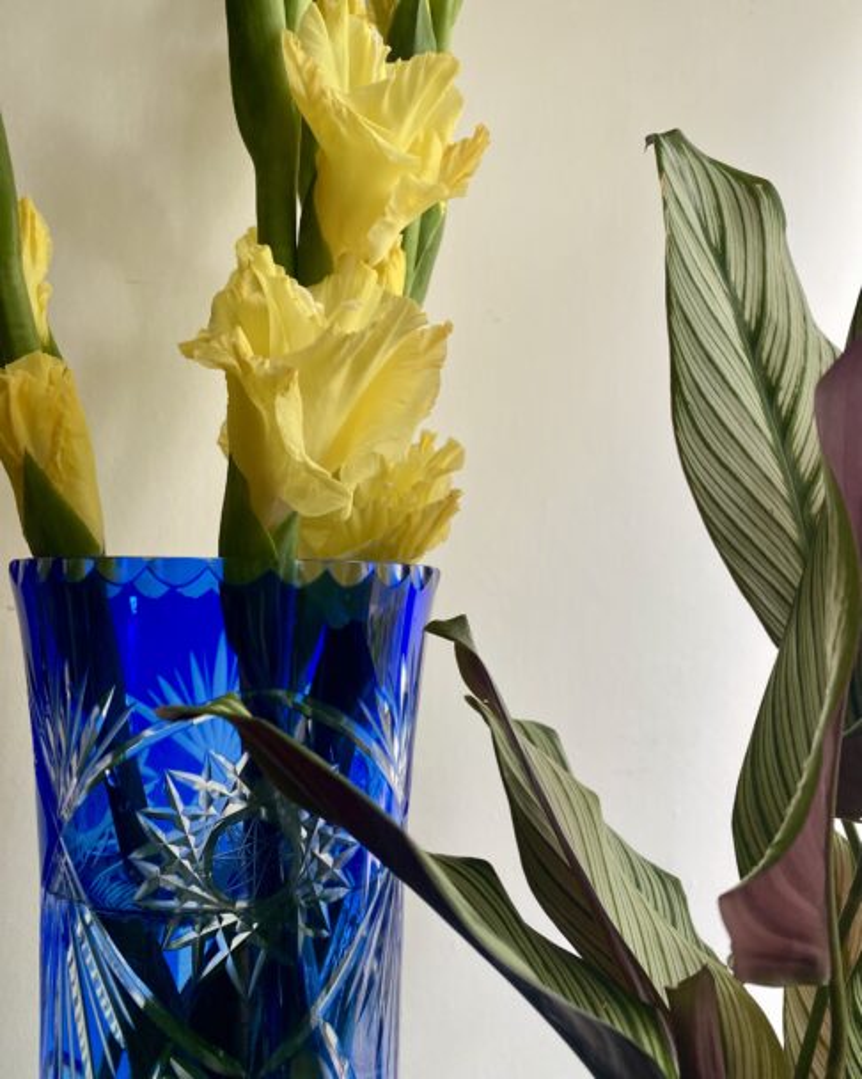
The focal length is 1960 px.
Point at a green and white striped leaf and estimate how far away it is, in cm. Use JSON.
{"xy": [744, 373], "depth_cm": 67.2}
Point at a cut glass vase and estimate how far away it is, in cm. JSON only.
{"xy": [204, 826], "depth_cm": 62.2}
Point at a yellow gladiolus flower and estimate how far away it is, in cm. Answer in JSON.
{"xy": [316, 378], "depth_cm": 60.7}
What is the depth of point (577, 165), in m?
0.87
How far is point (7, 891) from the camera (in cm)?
74.8
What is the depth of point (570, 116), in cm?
86.4
